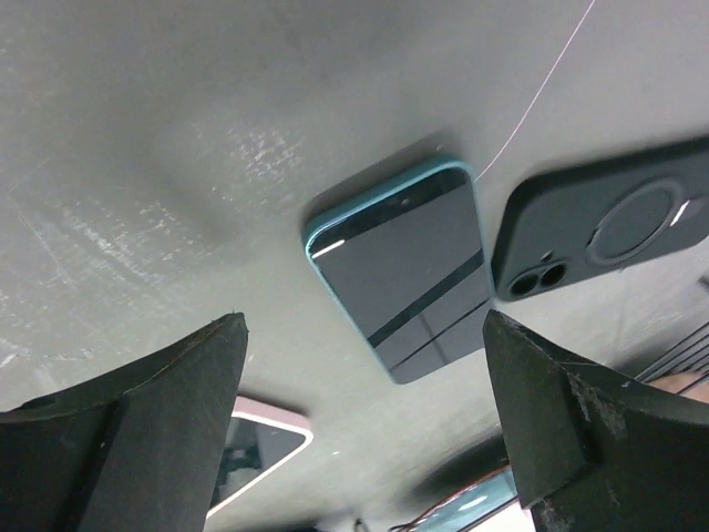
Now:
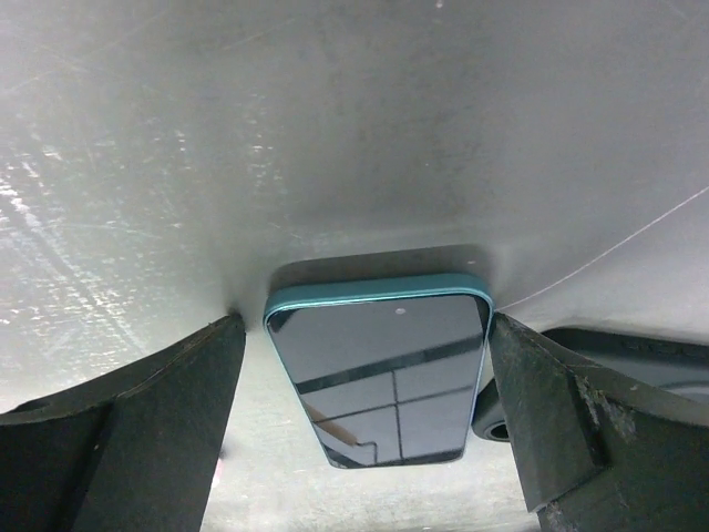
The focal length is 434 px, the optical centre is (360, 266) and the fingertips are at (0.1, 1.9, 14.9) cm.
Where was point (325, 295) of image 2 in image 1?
[342, 214]
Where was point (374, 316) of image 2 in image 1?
[388, 213]
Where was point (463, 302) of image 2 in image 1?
[448, 176]
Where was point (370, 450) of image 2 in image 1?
[424, 355]
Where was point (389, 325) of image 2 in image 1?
[402, 218]
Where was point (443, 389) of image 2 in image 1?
[458, 266]
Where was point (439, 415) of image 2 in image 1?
[466, 294]
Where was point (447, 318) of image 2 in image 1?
[440, 197]
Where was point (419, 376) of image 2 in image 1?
[436, 261]
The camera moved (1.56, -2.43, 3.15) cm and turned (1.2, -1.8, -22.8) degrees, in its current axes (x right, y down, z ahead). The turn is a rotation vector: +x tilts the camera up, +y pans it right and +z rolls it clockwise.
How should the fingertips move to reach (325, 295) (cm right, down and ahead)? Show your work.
Match in image 1: (342, 214)
Lens distortion: small
Corrected for the turn = (342, 214) rotated by (-1.2, 1.8, 22.8) degrees = (375, 223)
Disparity in y = 223 − 295 = -72 px
Pixels from centre = 223 − 266 = -43 px
Depth = (focal length × move down − pixels from centre × move ahead) ÷ disparity = (434 × (-2.43) − (-43) × 3.15) ÷ (-72) = (-1054.62 − (-135.45)) ÷ (-72) = -919.17 ÷ (-72) = 12.8 cm
Right of the camera = (x − centre x) × depth ÷ focal length = (325 − 360) × 12.8 ÷ 434 = -1.0 cm
Down from the camera = (y − centre y) × depth ÷ focal length = (295 − 266) × 12.8 ÷ 434 = 0.9 cm
From the fingertips = (right, down, depth) − fingertips = (-1.0, 0.9, 12.8) − (0.1, 1.9, 14.9) = (-1.1, -1.0, -2.1) cm
Between the fingers? no
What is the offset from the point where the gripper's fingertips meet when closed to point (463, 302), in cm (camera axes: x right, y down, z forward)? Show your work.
Match in image 1: (448, 176)
Lens distortion: small
Corrected for the turn = (448, 176) rotated by (-1.2, 1.8, 22.8) degrees = (488, 228)
Disparity in y = 228 − 302 = -74 px
Pixels from centre = 228 − 266 = -38 px
Depth = (focal length × move down − pixels from centre × move ahead) ÷ disparity = (434 × (-2.43) − (-38) × 3.15) ÷ (-74) = (-1054.62 − (-119.7)) ÷ (-74) = -934.92 ÷ (-74) = 12.6 cm
Right of the camera = (x − centre x) × depth ÷ focal length = (463 − 360) × 12.6 ÷ 434 = 3.0 cm
Down from the camera = (y − centre y) × depth ÷ focal length = (302 − 266) × 12.6 ÷ 434 = 1.0 cm
From the fingertips = (right, down, depth) − fingertips = (3.0, 1.0, 12.6) − (0.1, 1.9, 14.9) = (2.9, -0.9, -2.3) cm
Between the fingers? no
